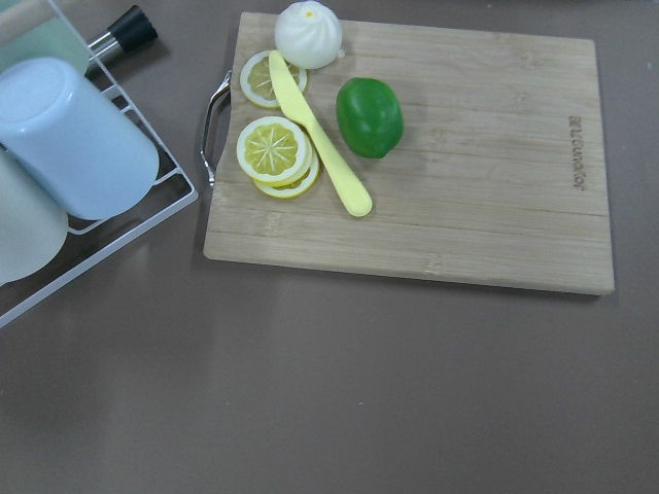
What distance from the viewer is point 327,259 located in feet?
1.281

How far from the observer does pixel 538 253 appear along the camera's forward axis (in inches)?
15.50

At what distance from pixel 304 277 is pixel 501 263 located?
6.39 inches

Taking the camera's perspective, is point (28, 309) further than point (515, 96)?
No

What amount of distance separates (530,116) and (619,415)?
25.8cm

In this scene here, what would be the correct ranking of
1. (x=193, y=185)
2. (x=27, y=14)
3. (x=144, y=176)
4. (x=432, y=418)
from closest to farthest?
(x=27, y=14), (x=144, y=176), (x=432, y=418), (x=193, y=185)

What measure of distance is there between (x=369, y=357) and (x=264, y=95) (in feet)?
0.805

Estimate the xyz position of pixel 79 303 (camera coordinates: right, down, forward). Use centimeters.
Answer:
(-20.5, 4.4, 39.2)

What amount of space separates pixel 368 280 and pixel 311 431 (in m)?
0.127

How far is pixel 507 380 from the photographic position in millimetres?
377

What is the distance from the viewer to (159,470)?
0.359m

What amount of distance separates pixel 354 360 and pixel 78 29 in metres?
0.408

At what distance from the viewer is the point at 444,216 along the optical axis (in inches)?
15.83

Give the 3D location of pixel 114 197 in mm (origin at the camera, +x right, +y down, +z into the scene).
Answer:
(-139, -34, 309)

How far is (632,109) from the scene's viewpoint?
440 millimetres

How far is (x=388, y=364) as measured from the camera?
1.247 ft

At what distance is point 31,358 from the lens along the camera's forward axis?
380mm

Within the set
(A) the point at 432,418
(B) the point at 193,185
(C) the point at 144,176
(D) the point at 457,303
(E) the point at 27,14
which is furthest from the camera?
(B) the point at 193,185

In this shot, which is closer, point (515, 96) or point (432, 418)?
point (432, 418)

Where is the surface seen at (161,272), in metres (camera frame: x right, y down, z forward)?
(-0.141, 0.019, 0.399)

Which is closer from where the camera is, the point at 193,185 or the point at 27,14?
the point at 27,14

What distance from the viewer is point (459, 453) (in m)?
0.363

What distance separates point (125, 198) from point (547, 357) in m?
0.337
